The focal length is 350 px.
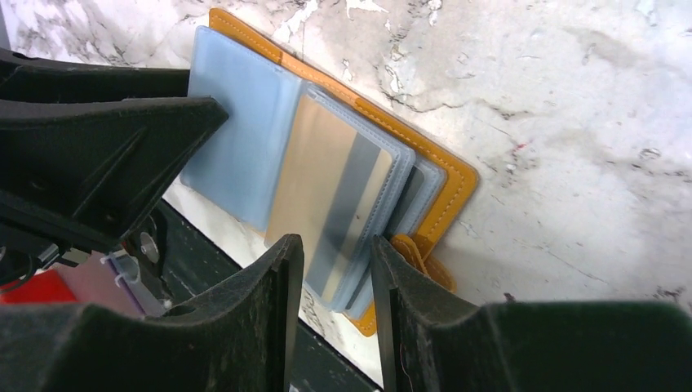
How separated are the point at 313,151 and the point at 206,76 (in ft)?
0.240

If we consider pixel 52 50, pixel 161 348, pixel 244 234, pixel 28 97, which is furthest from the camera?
pixel 52 50

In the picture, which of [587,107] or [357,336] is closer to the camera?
[587,107]

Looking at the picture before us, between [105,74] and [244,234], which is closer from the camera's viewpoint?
[105,74]

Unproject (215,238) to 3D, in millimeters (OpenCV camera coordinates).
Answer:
(-96, 30, 256)

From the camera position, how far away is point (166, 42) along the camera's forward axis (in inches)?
8.68

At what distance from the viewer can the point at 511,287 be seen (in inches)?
5.19

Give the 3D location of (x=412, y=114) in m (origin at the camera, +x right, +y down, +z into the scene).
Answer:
(0.025, -0.032, 0.136)

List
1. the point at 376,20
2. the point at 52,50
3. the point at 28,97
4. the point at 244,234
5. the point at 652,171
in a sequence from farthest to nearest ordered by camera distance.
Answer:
the point at 52,50 → the point at 244,234 → the point at 28,97 → the point at 376,20 → the point at 652,171

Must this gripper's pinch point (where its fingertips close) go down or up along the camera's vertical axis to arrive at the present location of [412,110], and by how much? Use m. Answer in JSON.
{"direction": "up", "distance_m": 0.052}

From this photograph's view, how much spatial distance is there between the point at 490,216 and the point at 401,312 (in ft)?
0.231

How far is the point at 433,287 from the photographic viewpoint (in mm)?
88

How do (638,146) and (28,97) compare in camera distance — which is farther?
(28,97)

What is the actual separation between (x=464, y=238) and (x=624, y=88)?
6.9 cm

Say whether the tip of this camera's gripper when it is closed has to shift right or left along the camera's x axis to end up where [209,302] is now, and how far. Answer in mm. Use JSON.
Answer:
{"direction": "left", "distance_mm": 26}

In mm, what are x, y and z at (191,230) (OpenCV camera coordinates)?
(-123, 26, 277)

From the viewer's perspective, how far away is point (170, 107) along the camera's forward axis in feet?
0.519

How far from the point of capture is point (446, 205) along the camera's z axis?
5.25 inches

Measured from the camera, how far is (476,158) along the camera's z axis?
0.126 m

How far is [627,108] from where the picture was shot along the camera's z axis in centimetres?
9.7

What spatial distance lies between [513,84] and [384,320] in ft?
0.272

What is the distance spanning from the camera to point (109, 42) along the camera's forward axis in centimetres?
26.6

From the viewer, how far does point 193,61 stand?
180mm

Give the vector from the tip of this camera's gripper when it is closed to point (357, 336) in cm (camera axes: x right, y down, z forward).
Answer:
(1.1, 5.7, 4.4)

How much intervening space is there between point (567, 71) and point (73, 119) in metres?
0.176

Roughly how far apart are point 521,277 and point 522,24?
85mm

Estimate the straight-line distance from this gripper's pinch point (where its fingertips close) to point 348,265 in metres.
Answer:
0.016
